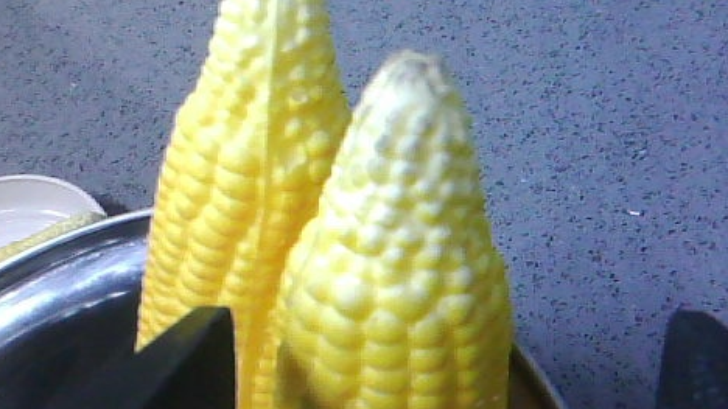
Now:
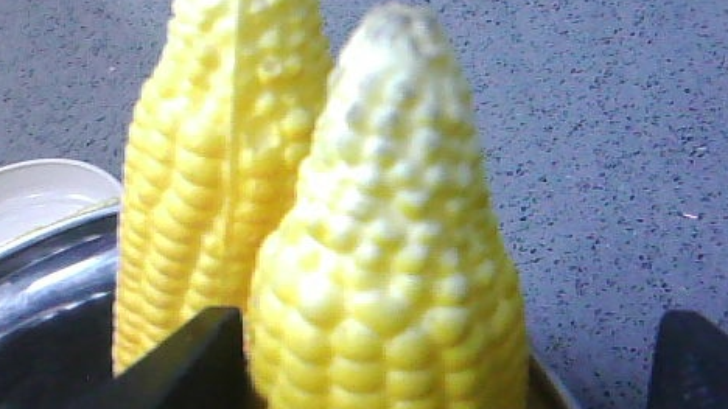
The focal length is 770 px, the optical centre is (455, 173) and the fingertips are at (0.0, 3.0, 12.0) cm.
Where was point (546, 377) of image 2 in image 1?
[522, 355]
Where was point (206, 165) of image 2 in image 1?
[243, 182]
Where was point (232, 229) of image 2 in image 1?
[265, 236]
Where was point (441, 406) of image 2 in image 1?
[451, 376]
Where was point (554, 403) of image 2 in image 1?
[529, 377]
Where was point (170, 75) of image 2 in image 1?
[208, 105]
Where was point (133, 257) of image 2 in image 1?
[167, 265]
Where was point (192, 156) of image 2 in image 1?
[230, 174]
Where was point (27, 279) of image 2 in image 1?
[26, 290]
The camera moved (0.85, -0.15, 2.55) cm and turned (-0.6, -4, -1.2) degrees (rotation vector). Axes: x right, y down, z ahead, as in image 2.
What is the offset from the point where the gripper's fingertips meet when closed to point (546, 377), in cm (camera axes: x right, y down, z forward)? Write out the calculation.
Same point in image 1: (522, 355)
Lens distortion: small
Without the rotation = (522, 355) rotated by (0.6, 4, 1.2) degrees = (573, 350)
Parallax in x = 573 − 546 = 27 px
Pixels from centre = 573 − 455 = 118 px
Depth = (focal length × move right − pixels from centre × move ahead) / parallax = (770 × 0.85 − 118 × 2.55) / 27 = (654.5 − 300.9) / 27 = 353.6 / 27 = 13.1 cm
Right of the camera = (x − centre x) × depth / focal length = (546 − 455) × 13.1 / 770 = 1.5 cm
Down from the camera = (y − centre y) × depth / focal length = (377 − 173) × 13.1 / 770 = 3.5 cm
Offset = (right, down, depth) − fingertips = (1.5, 3.5, 13.1) − (0.0, 3.0, 12.0) = (1.5, 0.5, 1.1) cm
Is that point where the fingertips would close? maybe
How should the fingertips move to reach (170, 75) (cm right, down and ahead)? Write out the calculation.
Same point in image 1: (208, 105)
Lens distortion: small
Without the rotation = (208, 105) rotated by (0.6, 4, 1.2) degrees = (267, 94)
Parallax in x = 267 − 170 = 97 px
Pixels from centre = 267 − 455 = -188 px
Depth = (focal length × move right − pixels from centre × move ahead) / parallax = (770 × 0.85 − (-188) × 2.55) / 97 = (654.5 − (-479.4)) / 97 = 1133.9 / 97 = 11.7 cm
Right of the camera = (x − centre x) × depth / focal length = (170 − 455) × 11.7 / 770 = -4.3 cm
Down from the camera = (y − centre y) × depth / focal length = (75 − 173) × 11.7 / 770 = -1.5 cm
Offset = (right, down, depth) − fingertips = (-4.3, -1.5, 11.7) − (0.0, 3.0, 12.0) = (-4.3, -4.5, -0.3) cm
Is that point where the fingertips would close? no
